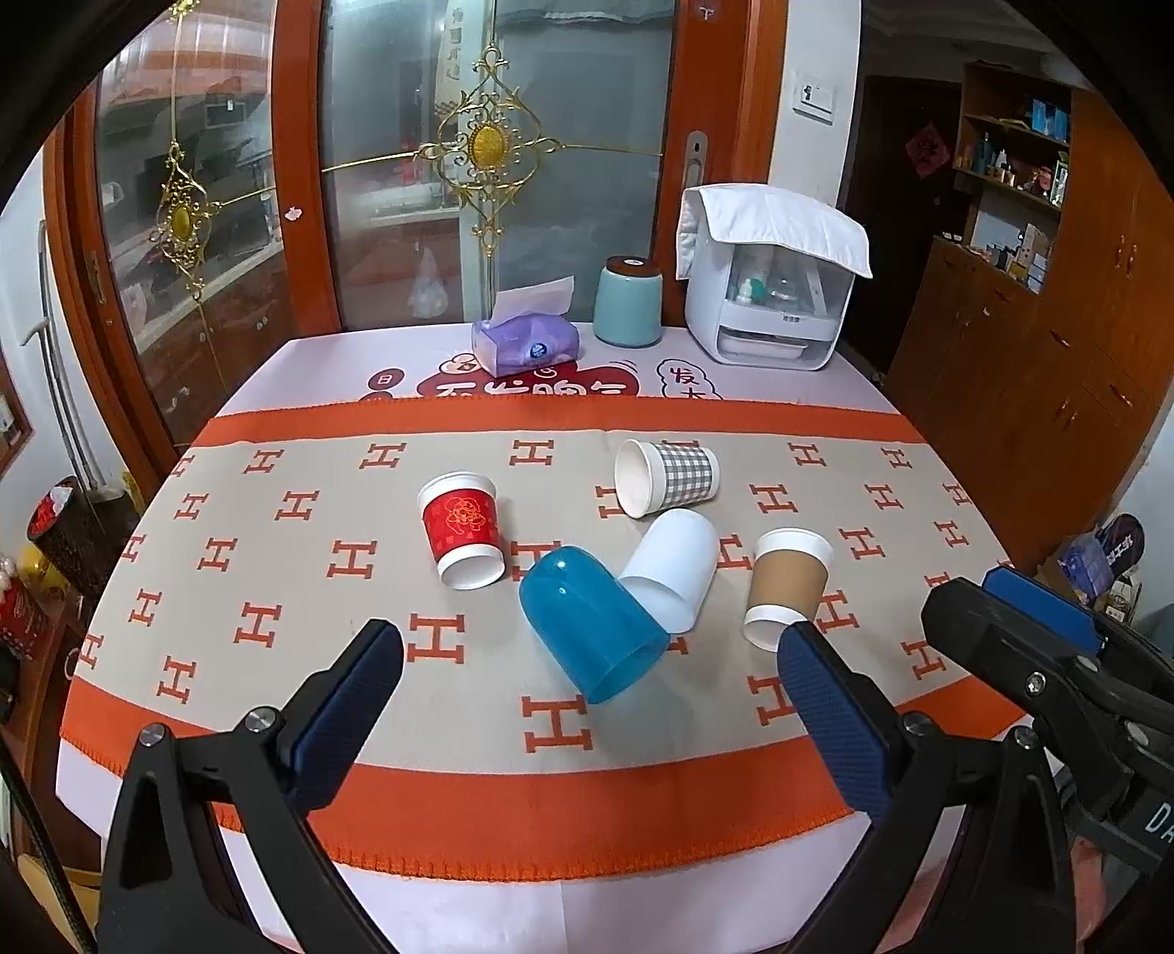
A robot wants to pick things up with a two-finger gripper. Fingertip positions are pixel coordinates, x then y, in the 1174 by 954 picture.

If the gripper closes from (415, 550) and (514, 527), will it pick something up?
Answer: Yes

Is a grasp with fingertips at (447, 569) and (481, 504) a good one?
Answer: No

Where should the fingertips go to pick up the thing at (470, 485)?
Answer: [[412, 537], [513, 517]]

